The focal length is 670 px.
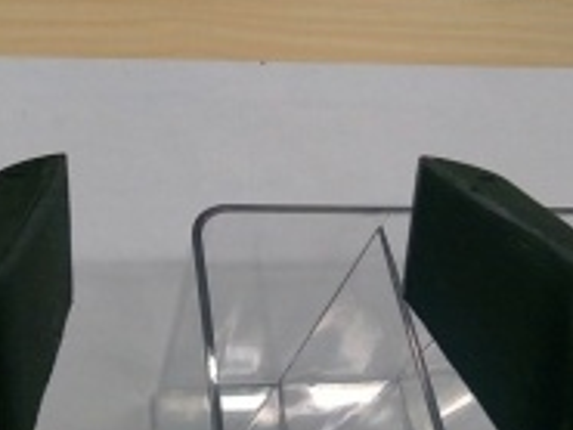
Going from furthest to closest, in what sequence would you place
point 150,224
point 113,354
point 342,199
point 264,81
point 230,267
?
point 264,81
point 342,199
point 150,224
point 113,354
point 230,267

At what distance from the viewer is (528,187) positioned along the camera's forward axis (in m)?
0.31

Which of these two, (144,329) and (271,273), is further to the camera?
(144,329)

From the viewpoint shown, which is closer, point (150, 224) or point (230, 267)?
point (230, 267)

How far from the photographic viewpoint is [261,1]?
379mm

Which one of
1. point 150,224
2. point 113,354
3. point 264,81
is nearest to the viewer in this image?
point 113,354

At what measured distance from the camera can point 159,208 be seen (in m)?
0.26

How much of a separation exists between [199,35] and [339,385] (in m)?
0.20

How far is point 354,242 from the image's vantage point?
16.5 cm

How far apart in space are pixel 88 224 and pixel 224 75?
104 mm

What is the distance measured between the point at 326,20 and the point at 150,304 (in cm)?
21.5

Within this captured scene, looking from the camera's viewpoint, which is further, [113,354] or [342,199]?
[342,199]

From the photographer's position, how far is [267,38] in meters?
0.36

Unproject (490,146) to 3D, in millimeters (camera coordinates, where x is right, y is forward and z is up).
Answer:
(92, 322, 31)

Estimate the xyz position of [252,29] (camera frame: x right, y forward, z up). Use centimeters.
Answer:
(-1.9, 36.3, 10.1)

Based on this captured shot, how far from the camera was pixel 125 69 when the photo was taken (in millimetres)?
300

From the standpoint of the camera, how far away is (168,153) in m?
0.28

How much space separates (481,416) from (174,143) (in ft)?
0.51

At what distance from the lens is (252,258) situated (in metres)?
0.16

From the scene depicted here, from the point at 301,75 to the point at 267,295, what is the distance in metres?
0.17

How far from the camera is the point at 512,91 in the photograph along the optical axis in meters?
0.35

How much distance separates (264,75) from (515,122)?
4.79 inches

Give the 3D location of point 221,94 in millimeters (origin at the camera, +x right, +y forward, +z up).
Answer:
(-30, 304, 55)
